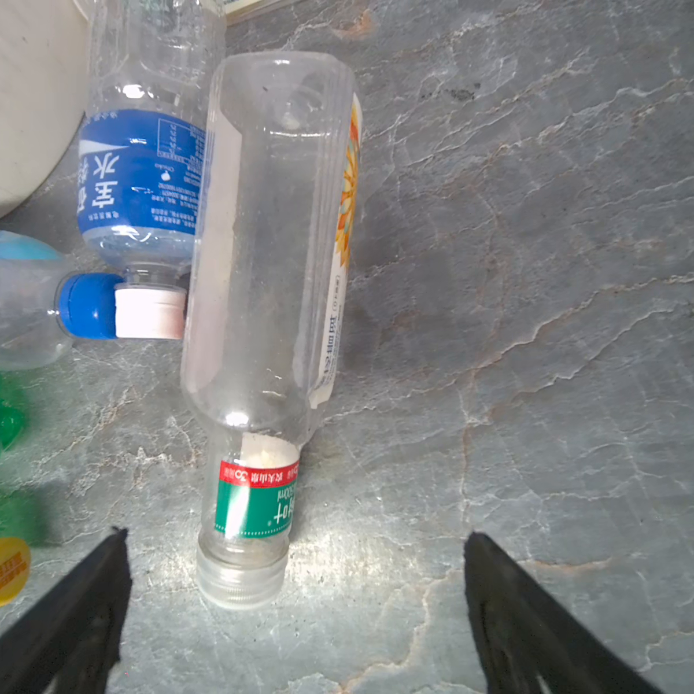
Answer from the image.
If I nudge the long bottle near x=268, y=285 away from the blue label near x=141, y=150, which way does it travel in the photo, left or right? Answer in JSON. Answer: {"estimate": "right"}
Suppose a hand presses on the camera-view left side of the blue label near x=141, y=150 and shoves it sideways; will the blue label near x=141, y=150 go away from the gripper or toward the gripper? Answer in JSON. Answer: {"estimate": "toward the gripper"}
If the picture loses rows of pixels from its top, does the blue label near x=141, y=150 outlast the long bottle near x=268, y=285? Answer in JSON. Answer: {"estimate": "no"}
